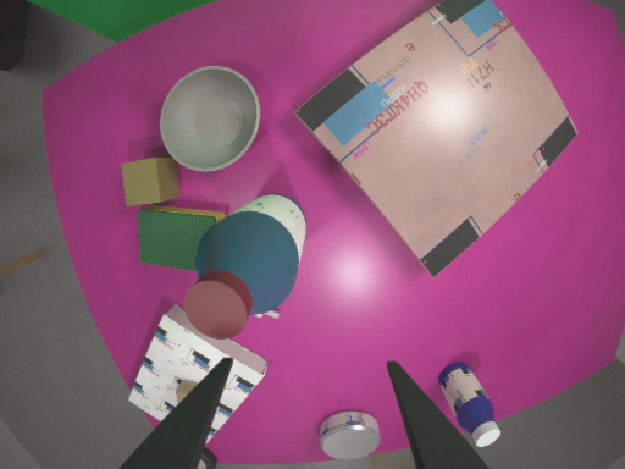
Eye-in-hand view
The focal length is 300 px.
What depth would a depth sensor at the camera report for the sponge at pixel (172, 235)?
28.0cm
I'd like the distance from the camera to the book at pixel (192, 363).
32.2cm
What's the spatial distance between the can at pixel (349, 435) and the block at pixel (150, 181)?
38.9cm
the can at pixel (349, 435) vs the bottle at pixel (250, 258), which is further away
the can
